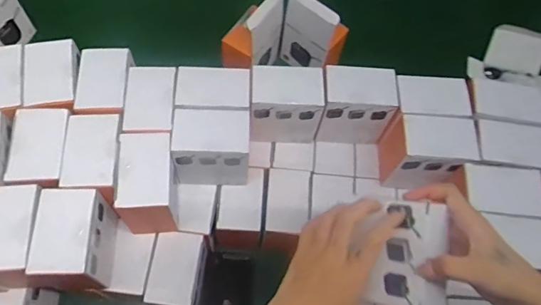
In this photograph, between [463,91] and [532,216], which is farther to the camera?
[463,91]

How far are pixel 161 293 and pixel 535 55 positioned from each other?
754 millimetres

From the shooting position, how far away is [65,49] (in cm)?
59.5

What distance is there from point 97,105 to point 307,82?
279 mm

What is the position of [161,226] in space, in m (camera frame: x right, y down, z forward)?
(-0.152, 0.103, 0.621)

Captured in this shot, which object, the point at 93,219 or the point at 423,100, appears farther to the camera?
the point at 423,100

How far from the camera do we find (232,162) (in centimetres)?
57.8

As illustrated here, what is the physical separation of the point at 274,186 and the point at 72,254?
0.29 m

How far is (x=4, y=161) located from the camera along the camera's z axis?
53.3 centimetres

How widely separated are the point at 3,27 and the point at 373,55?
0.84m

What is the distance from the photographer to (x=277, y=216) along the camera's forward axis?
2.138 feet

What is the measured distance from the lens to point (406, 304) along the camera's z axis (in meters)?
0.39

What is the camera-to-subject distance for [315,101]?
0.61 meters

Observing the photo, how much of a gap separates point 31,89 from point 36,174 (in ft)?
0.39

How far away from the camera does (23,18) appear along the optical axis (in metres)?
0.84

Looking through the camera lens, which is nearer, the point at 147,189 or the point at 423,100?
the point at 147,189

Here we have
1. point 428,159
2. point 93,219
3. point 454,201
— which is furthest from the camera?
point 428,159

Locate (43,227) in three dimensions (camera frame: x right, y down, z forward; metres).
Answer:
(-0.257, 0.085, 0.501)

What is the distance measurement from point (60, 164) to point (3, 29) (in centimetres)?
41.8

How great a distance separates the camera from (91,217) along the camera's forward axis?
0.51 metres

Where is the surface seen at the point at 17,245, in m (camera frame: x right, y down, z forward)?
(-0.281, 0.103, 0.491)

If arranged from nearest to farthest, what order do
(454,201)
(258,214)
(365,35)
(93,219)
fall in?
(454,201), (93,219), (258,214), (365,35)

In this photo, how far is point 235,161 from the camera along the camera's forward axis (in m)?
0.58
